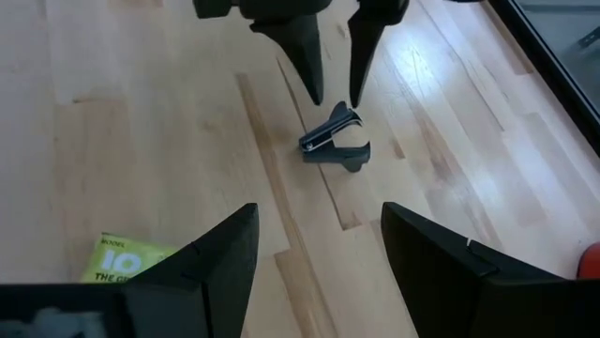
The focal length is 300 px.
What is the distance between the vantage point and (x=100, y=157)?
206 mm

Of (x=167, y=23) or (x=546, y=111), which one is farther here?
(x=546, y=111)

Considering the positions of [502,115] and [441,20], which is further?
[441,20]

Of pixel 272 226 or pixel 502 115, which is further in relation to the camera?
pixel 502 115

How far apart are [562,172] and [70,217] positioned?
18.37 inches

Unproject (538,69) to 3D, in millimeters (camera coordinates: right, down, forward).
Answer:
(327, -135, 410)

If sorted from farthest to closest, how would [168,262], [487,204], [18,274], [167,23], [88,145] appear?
[487,204] → [167,23] → [88,145] → [18,274] → [168,262]

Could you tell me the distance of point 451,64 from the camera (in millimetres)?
359

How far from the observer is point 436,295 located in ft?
0.24

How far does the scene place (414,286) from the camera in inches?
3.27

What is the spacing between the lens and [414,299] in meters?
0.08

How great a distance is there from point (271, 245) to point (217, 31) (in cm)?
19.8

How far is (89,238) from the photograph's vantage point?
0.19 m

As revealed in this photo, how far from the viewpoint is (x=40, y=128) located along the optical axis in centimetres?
20.3

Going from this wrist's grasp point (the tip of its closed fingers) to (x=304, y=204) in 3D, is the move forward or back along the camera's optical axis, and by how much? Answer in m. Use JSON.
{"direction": "forward", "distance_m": 0.127}

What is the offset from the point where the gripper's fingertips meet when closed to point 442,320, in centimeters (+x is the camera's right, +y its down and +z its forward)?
(2.3, 1.7, -3.8)

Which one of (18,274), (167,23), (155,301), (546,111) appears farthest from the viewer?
(546,111)

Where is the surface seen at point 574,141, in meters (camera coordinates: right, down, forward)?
(0.338, -0.034, 0.369)

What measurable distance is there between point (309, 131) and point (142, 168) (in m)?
0.12

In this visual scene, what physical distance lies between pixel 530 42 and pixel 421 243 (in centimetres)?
47.8

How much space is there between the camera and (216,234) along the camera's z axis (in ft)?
0.26

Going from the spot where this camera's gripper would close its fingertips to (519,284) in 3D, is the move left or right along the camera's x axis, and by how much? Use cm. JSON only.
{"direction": "right", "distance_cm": 2.9}

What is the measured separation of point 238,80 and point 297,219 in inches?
5.11

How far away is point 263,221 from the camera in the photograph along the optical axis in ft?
0.73

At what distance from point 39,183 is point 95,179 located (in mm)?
30

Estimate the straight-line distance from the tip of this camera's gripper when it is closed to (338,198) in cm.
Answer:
13.9

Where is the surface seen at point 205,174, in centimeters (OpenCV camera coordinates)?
(-6.8, 0.4, 22.3)
